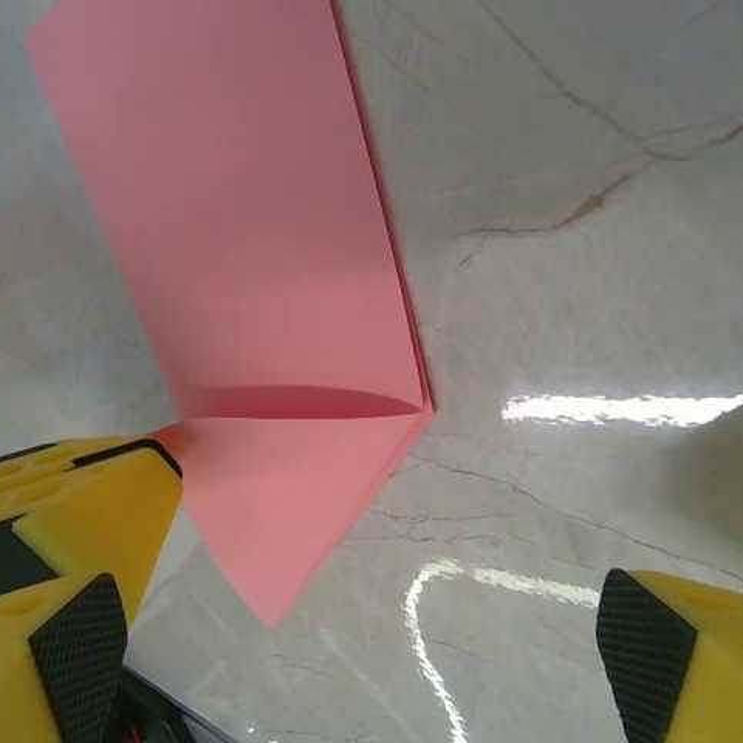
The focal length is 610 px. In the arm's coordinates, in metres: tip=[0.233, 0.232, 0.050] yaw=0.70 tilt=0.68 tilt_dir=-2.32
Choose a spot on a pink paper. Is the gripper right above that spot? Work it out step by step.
Pink paper: pixel (208, 116)
Spot straight below the gripper: (490, 464)
Offset right in the image ≈ -0.070 m
Offset up in the image ≈ 0.059 m
Image right, in the arm's axes = (cos(yaw), sin(yaw)) = (cos(0.70), sin(0.70)) = (0.765, 0.644)
Image up, in the arm's axes = (-sin(yaw), cos(yaw)) = (-0.644, 0.765)
Move = offset right · image right + offset up · image up = -0.070 · (0.765, 0.644) + 0.059 · (-0.644, 0.765) = (-0.092, 0.000) m
New position = tip + move = (0.233, 0.232) + (-0.092, 0.000) = (0.141, 0.232) m
Length of the move = √((-0.092)² + 0.000²) = 0.092 m
Lined up (within 0.02 m)? 0.092 ≥ 0.02, so no
